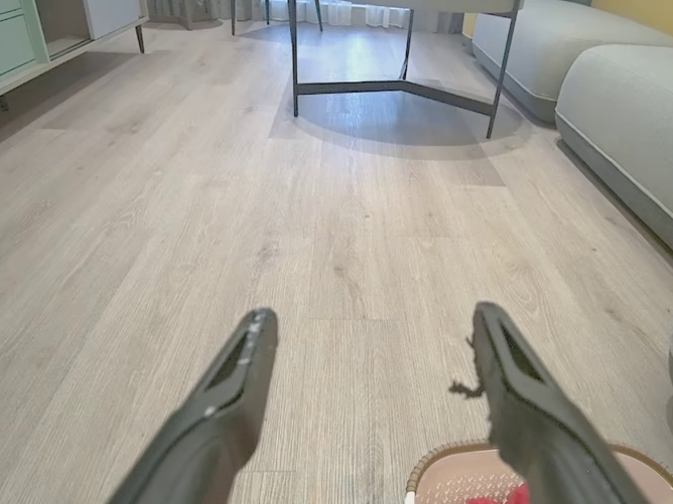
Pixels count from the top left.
Q1. Tell me the distance from the viewpoint to point x=609, y=176.
A1. 1.31 m

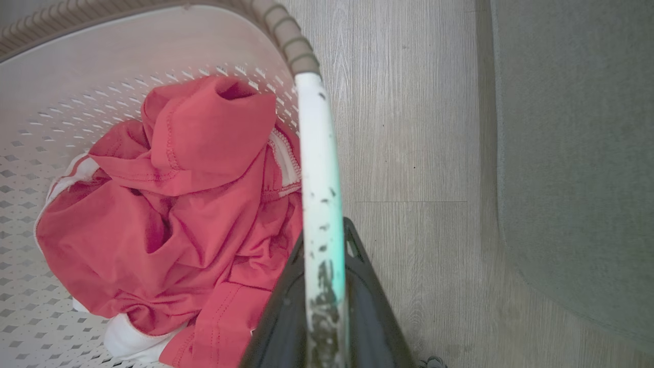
Q2. Tell me the distance from the viewpoint to point x=267, y=106.
A2. 0.16 m

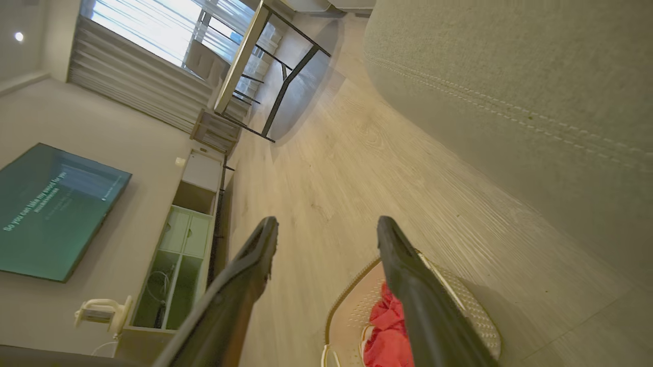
Q3. Tell me the distance from the viewpoint to point x=338, y=51.
A3. 1.44 m

